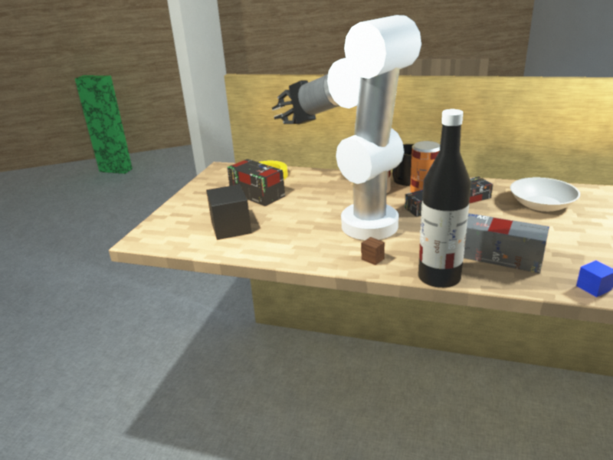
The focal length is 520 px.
Estimate the distance that separates pixel (325, 128) and the bowl near (544, 193). Use a full sentence.
Answer:
Between pixel (325, 128) and the bowl near (544, 193), the distance is 0.64 m.
Guess how far the bowl near (544, 193) is from the lens. Use a full sentence.
Answer:
From where the picture was taken, the bowl near (544, 193) is about 1.19 m away.
quick q: the block near (595, 278) under 0.44 m from the cam? Return a boolean.
Answer:
false
Out of pixel (220, 395) and the box near (257, 181), which is closer in? Use a full sentence.
Answer:
Looking at pixel (220, 395) and the box near (257, 181), the camera sits closer to the box near (257, 181).
Estimate the true distance between the block near (595, 278) and the box near (257, 181). Use a full sentence.
Answer:
Measured in 3D, the distance from the block near (595, 278) to the box near (257, 181) is 0.72 m.
